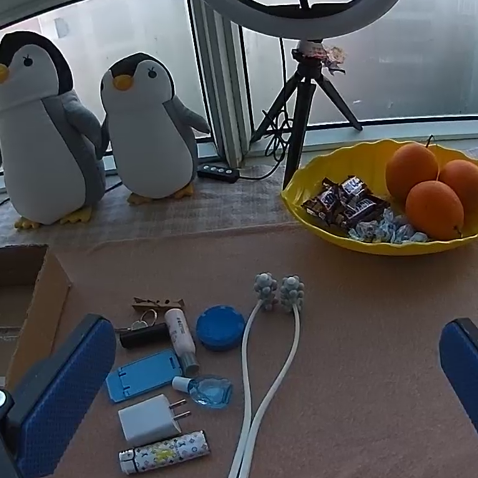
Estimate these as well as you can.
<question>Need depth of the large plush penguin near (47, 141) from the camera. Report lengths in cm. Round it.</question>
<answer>48 centimeters</answer>
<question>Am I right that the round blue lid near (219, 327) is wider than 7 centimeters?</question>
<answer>No</answer>
